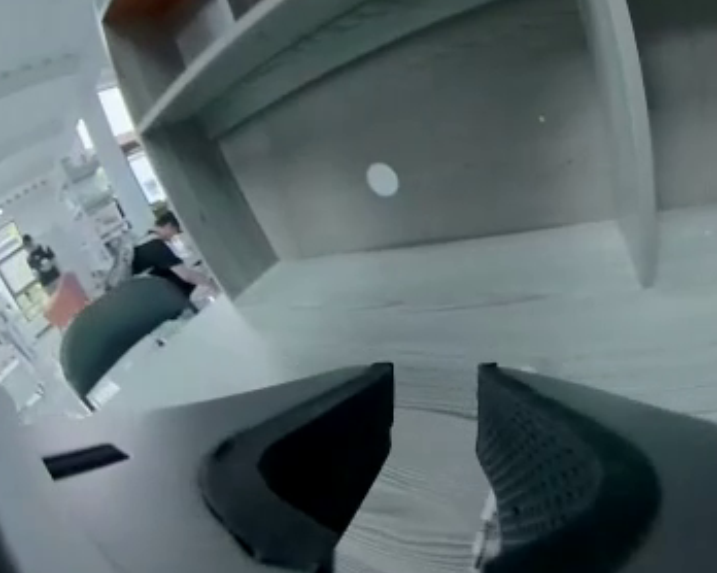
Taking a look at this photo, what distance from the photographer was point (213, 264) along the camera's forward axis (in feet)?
1.831

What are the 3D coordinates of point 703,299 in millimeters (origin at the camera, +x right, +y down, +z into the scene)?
(264, 29, 156)

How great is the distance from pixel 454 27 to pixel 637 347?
353 mm

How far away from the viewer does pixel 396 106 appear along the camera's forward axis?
0.342 meters

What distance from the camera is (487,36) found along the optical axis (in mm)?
235

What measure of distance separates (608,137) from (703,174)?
5.20 inches

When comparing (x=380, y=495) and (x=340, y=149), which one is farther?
(x=340, y=149)

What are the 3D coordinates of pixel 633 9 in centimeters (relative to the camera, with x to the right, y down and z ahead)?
(25.0, -25.2, 14.1)

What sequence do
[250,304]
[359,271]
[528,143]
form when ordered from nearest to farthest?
[528,143], [359,271], [250,304]

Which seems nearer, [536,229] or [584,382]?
[584,382]

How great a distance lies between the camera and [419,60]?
29.0 cm

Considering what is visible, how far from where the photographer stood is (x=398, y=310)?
1.179 feet

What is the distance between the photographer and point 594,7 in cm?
12.5

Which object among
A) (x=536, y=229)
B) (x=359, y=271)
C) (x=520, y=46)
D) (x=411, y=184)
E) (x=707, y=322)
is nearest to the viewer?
(x=707, y=322)

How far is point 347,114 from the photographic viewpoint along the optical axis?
1.262 ft

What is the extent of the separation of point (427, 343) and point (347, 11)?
373 mm

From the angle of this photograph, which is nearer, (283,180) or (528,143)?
(528,143)

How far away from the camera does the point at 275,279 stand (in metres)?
0.601

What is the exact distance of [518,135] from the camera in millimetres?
289

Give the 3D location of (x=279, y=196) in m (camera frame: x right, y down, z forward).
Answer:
(-0.148, -0.157, 0.555)

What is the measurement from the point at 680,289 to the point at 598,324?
0.082 m

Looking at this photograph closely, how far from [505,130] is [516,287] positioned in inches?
7.09

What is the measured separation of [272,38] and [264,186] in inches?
11.66
